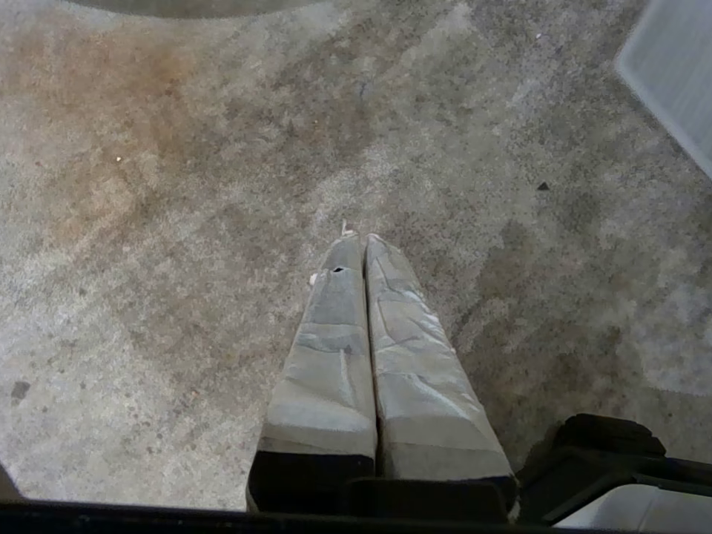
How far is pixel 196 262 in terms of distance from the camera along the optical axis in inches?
21.65

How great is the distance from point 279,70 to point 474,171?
0.263 m

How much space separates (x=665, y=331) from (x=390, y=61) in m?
0.467

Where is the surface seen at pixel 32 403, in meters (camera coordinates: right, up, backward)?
(-0.377, -0.159, -0.522)

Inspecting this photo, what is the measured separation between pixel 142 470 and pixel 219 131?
1.339 feet

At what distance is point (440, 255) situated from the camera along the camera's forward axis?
22.97 inches

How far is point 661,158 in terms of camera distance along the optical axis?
2.030 ft

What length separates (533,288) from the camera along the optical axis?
59.5 cm

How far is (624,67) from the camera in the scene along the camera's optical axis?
0.616 meters

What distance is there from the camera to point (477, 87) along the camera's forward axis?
1.958ft

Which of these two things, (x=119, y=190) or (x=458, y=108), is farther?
(x=458, y=108)

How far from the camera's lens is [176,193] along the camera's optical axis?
551mm

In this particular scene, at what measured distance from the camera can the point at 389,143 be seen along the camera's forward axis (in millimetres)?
582

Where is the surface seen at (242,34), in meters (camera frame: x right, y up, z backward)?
(-0.138, 0.278, -0.567)

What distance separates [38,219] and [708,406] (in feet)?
2.733

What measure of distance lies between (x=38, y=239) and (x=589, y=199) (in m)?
0.660

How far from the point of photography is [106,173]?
0.542 m

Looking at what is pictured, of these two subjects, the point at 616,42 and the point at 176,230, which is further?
the point at 616,42

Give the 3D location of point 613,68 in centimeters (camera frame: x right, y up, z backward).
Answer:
(31.2, 24.2, -61.6)

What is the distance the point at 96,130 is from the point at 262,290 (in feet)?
0.894

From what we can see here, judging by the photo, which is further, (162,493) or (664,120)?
(664,120)
